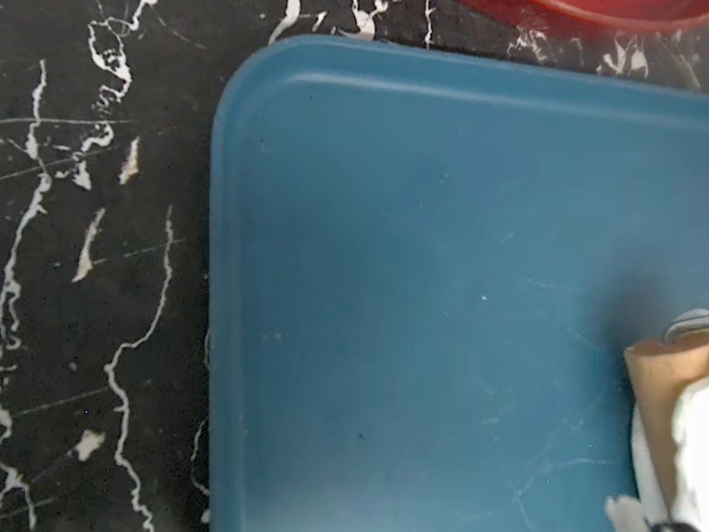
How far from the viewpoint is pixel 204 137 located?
6.76 inches

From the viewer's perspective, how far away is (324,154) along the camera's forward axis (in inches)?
7.09

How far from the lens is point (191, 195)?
6.61 inches

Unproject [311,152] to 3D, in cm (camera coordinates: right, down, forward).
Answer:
(-1.3, -3.3, 17.9)

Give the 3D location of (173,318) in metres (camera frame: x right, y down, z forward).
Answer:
(-0.048, 0.012, 0.162)

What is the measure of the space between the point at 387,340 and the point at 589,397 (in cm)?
7.7

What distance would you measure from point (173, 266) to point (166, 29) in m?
0.07

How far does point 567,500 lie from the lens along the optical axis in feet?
0.64

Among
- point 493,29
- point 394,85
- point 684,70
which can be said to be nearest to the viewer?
point 394,85

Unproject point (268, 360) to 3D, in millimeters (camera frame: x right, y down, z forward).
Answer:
(-23, 23, 166)

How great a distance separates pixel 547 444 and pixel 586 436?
16 millimetres

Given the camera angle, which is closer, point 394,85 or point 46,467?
point 46,467

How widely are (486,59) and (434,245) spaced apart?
7.3 centimetres

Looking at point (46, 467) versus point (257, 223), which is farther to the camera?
point (257, 223)

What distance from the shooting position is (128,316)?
6.22 inches

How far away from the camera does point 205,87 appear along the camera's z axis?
0.17 meters

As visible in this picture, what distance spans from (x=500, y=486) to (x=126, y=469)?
0.11m

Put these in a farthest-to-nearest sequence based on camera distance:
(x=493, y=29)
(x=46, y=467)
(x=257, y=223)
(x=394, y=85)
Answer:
(x=493, y=29)
(x=394, y=85)
(x=257, y=223)
(x=46, y=467)

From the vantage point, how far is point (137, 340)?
0.16 m

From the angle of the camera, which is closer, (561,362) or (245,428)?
(245,428)

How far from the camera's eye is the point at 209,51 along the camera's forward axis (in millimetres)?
175

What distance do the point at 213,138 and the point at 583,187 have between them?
13.5cm

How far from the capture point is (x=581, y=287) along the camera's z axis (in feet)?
0.69
